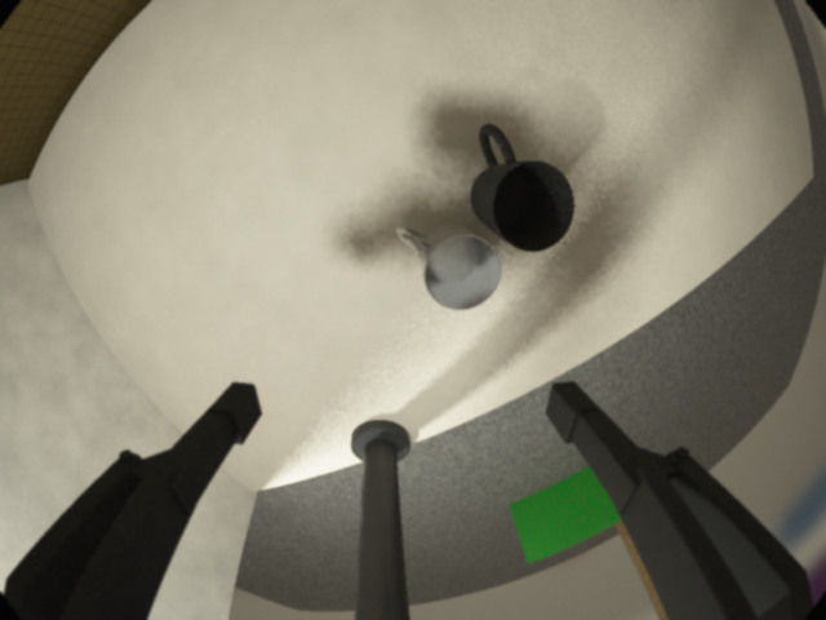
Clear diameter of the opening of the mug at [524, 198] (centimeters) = 7.5
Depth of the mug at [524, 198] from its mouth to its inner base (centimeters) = 8.1
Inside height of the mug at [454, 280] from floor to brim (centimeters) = 6.1
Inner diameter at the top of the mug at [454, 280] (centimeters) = 6.8
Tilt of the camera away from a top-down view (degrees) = 26
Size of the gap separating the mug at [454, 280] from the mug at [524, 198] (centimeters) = 1.1
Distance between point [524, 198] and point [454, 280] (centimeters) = 12.0
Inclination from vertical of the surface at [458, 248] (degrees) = 90
